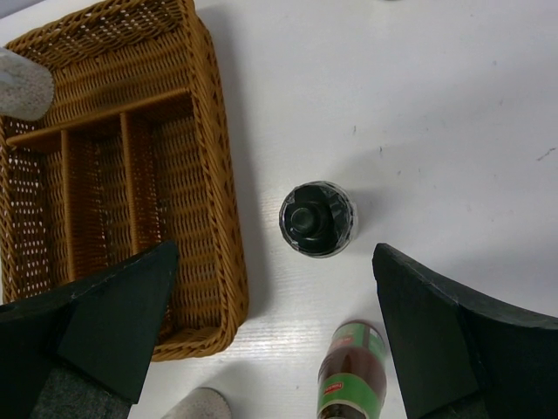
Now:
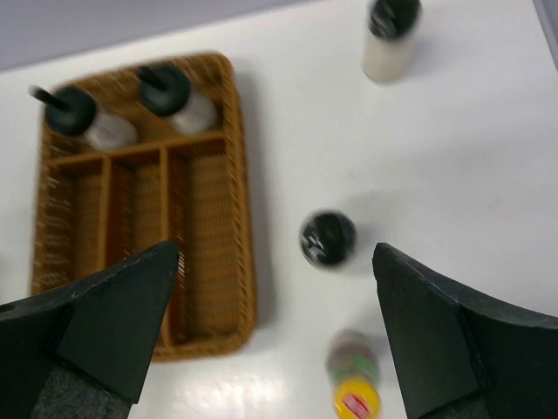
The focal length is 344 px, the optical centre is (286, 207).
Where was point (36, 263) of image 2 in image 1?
[4, 256]
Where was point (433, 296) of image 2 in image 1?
on the gripper
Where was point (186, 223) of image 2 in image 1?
[162, 199]
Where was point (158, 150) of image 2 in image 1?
[118, 117]
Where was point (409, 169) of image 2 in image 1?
[428, 114]
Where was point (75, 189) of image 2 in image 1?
[43, 169]
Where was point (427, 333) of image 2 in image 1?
on the gripper
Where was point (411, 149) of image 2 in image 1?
[432, 86]
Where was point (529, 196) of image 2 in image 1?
out of view
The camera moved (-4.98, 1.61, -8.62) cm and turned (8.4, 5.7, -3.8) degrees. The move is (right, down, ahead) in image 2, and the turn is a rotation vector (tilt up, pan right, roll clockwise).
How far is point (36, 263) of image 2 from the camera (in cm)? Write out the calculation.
Same point in image 1: (4, 256)
Lens distortion: small
Without the rotation = (4, 256) rotated by (-8.4, -5.7, 3.8) degrees = (-74, 294)
Shift in x = -74 − 36 = -110 px
Pixels from centre = -74 − 286 = -360 px
Depth = (focal length × move right − pixels from centre × move ahead) ÷ shift = (344 × (-4.98) − (-360) × (-8.62)) ÷ (-110) = (-1713.12 − 3103.2) ÷ (-110) = -4816.32 ÷ (-110) = 43.8 cm
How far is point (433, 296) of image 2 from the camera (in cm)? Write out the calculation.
Same point in image 1: it moves with the camera, so can't triangulate
Depth by eye ≈ 8.7 cm
